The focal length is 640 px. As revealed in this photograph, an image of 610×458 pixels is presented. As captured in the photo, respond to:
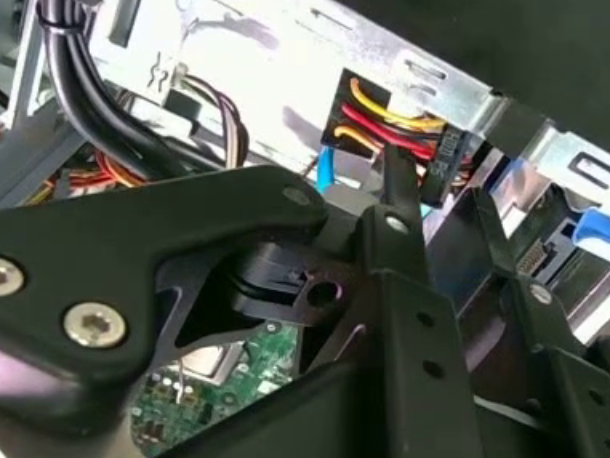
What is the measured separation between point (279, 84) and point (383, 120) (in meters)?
0.172

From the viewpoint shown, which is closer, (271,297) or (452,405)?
(452,405)

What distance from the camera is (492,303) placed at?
0.124 meters

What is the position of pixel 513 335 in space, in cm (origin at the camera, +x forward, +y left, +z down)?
(11.0, -3.8, 1.9)

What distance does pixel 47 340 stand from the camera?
0.224 ft

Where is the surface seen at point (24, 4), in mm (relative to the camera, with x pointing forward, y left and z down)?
(302, 125, -101)

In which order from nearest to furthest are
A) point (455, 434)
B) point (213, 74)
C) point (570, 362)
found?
point (455, 434)
point (570, 362)
point (213, 74)

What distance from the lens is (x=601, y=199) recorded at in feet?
0.468

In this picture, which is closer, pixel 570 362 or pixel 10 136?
pixel 570 362

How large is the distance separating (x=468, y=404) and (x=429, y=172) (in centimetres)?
7.5

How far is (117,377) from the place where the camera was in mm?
69

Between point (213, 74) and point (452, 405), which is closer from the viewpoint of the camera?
point (452, 405)

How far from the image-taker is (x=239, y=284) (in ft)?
0.350

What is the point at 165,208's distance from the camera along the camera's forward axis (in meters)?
0.094

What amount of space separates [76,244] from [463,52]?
8.4 centimetres

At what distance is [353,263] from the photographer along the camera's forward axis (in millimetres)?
111

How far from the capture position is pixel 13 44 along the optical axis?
1.020ft

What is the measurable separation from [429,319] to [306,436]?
28 mm

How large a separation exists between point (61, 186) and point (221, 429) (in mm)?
253

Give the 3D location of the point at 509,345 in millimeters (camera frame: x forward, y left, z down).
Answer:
(110, -37, 21)

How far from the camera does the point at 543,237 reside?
17.1 cm

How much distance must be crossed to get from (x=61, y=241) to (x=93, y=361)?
1.9 cm

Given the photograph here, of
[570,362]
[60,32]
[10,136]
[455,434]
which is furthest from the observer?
[10,136]
